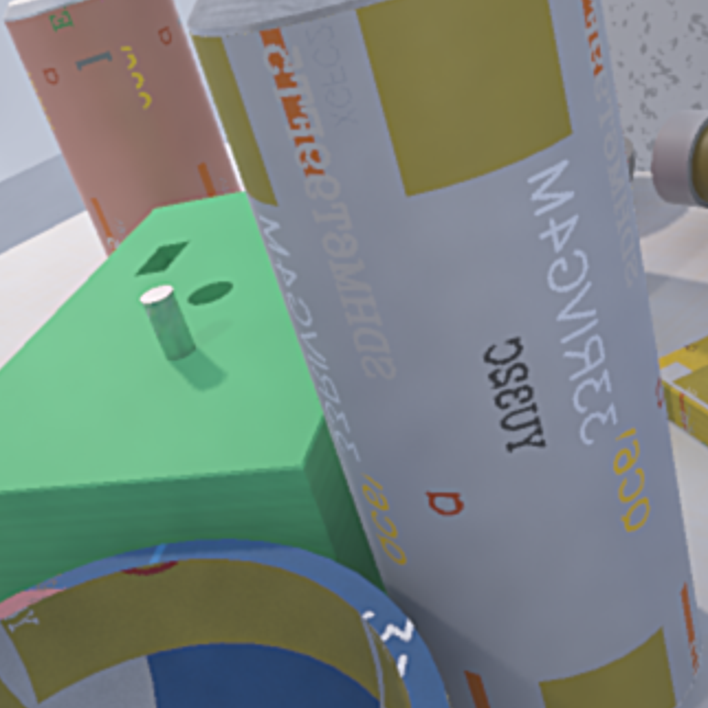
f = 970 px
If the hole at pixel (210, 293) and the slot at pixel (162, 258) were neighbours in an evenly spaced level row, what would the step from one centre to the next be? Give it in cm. Approx. 3.9 cm.
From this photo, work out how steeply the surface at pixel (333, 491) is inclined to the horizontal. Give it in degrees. Approx. 90 deg.
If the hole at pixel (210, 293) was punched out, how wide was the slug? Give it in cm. Approx. 1.2 cm.
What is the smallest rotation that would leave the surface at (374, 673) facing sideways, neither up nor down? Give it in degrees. Approx. 8 deg.
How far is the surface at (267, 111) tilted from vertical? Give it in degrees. Approx. 0 deg.
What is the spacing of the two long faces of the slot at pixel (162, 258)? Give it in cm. Approx. 1.0 cm.
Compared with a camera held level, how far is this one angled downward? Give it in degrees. Approx. 28 deg.
